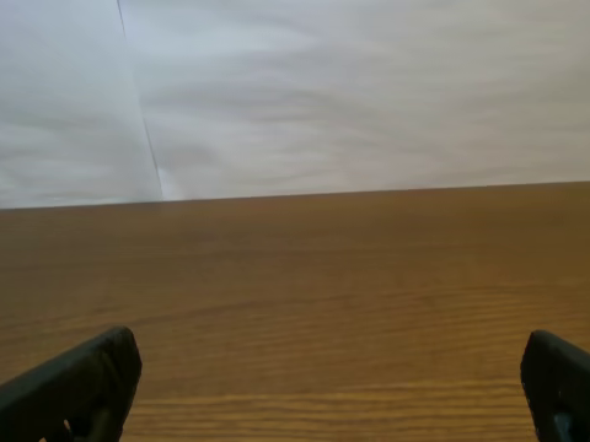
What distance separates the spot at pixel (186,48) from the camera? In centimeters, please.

Maybe 57.0 centimetres.

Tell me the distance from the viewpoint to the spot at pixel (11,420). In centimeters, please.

I'd estimate 6.7 centimetres.

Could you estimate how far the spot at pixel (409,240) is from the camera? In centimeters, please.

Estimated at 54.4 centimetres.

